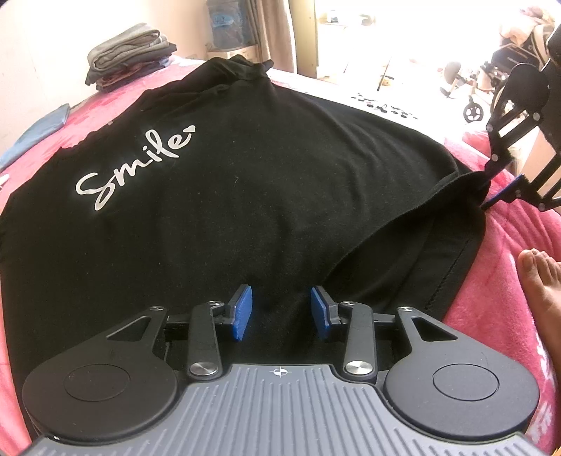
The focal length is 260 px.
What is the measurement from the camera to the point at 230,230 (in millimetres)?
195

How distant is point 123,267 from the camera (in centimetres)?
18.3

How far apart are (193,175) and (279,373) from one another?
0.716 ft

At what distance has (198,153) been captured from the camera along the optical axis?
266 millimetres

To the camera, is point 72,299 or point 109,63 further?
point 109,63

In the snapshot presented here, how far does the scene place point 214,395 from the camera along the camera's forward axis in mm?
52

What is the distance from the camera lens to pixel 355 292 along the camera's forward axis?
0.16m

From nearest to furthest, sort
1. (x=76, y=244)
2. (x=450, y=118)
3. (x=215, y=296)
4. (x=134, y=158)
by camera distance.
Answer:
(x=215, y=296)
(x=76, y=244)
(x=134, y=158)
(x=450, y=118)

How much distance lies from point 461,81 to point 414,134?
174.8 cm

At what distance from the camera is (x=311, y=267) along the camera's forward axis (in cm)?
17.0

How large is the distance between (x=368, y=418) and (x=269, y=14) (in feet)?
5.87

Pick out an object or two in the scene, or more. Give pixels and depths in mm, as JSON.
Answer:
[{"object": "black T-shirt", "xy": [266, 196], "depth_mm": 212}]

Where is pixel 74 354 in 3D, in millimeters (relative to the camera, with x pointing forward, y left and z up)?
(54, 61, -37)

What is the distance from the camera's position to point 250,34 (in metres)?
1.33

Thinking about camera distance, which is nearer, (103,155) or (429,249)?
(429,249)

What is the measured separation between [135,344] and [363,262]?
0.465ft

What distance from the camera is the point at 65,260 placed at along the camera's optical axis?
192 millimetres

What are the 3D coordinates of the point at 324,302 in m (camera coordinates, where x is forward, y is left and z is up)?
(0.115, -0.020, -0.033)
